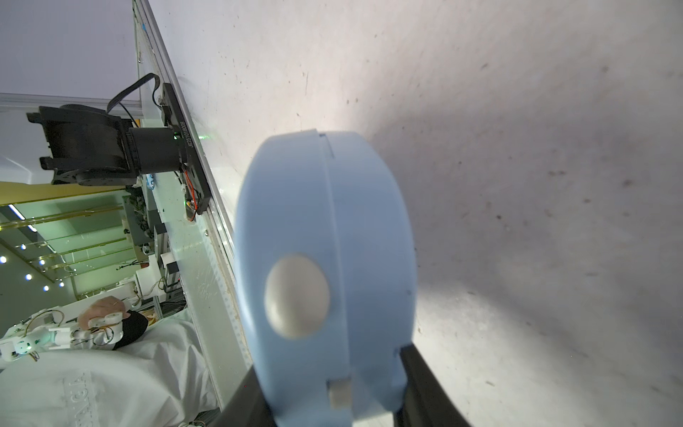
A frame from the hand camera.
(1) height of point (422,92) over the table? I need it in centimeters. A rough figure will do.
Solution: It's 0cm up.
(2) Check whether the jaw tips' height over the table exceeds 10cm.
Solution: no
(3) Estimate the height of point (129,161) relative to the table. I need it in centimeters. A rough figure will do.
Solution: Its height is 8cm.
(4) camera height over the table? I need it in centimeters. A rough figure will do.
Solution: It's 10cm up.
